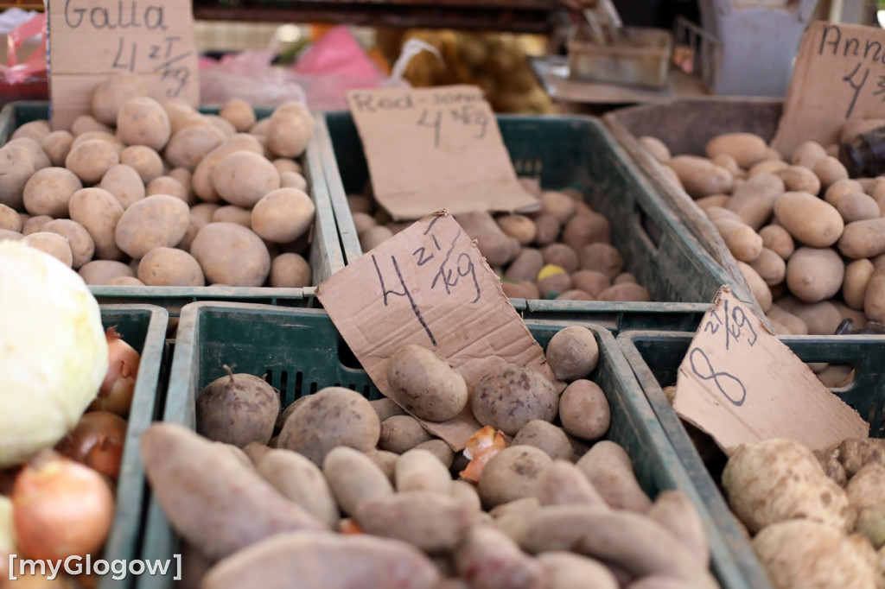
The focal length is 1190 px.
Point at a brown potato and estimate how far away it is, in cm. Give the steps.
Position in the image: (511, 404)
Endpoints: (470, 401), (558, 395)
Span in pixels = sqrt((558 - 470)**2 + (401 - 395)**2) = 88 px
Actual span ~ 7.3 cm
Depth = focal length * actual span / span in pixels = 1190 * 7.3 / 88 = 98.7 cm
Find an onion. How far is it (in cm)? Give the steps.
Position in the image: (60, 509)
Endpoints: (38, 454), (80, 556)
Span in pixels = sqrt((80 - 38)**2 + (556 - 454)**2) = 110 px
Actual span ~ 7.0 cm
Depth = focal length * actual span / span in pixels = 1190 * 7.0 / 110 = 75.7 cm
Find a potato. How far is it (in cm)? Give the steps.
Position in the image: (213, 493)
Endpoints: (141, 446), (325, 528)
Span in pixels = sqrt((325 - 141)**2 + (528 - 446)**2) = 201 px
Actual span ~ 12.7 cm
Depth = focal length * actual span / span in pixels = 1190 * 12.7 / 201 = 75.2 cm
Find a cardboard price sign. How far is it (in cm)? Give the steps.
Position in the image: (430, 311)
Endpoints: (353, 263), (559, 391)
Span in pixels = sqrt((559 - 353)**2 + (391 - 263)**2) = 243 px
Actual span ~ 20.9 cm
Depth = focal length * actual span / span in pixels = 1190 * 20.9 / 243 = 102.3 cm
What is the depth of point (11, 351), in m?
0.81
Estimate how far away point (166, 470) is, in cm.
75.5
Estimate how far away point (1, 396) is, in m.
0.80
